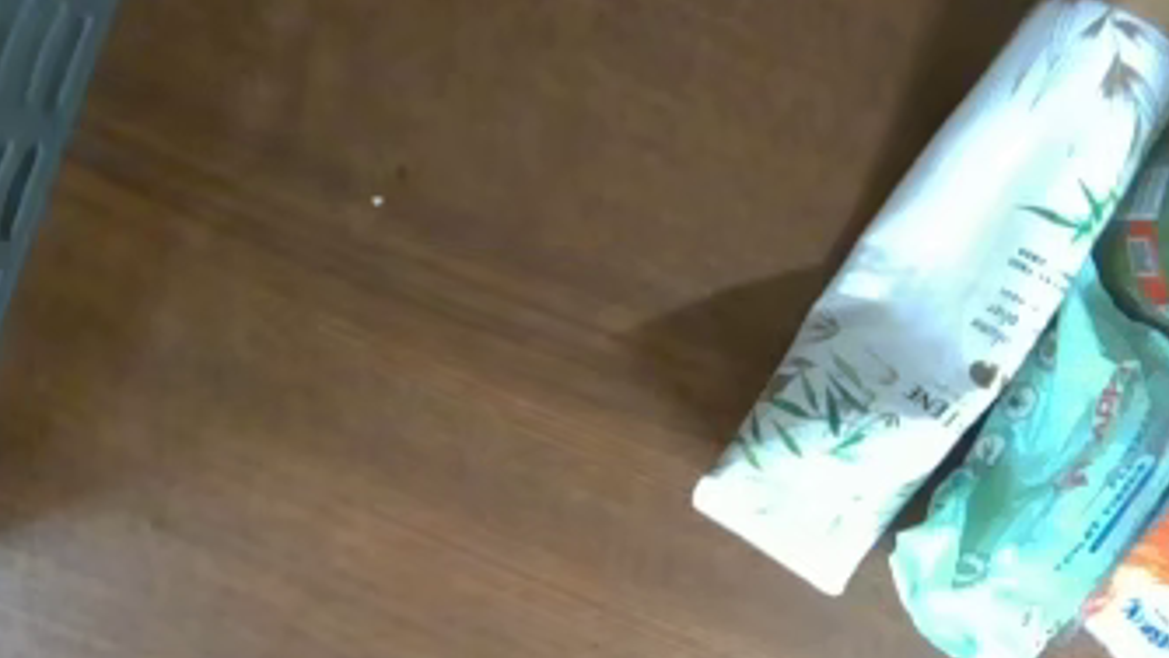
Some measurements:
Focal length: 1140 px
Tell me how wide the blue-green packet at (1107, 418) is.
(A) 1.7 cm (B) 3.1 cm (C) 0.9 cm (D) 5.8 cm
D

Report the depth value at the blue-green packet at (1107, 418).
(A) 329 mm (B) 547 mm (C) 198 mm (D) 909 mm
A

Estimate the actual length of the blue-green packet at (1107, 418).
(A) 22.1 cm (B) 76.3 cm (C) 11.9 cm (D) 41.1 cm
C

